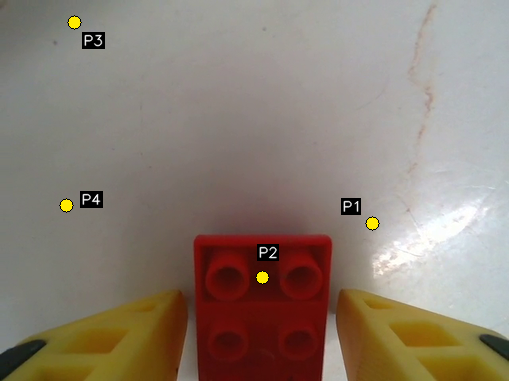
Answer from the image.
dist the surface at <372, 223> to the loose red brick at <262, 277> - 37 millimeters
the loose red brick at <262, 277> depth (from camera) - 78 millimeters
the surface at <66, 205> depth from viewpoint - 85 millimeters
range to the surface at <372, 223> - 91 millimeters
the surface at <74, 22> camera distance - 75 millimeters
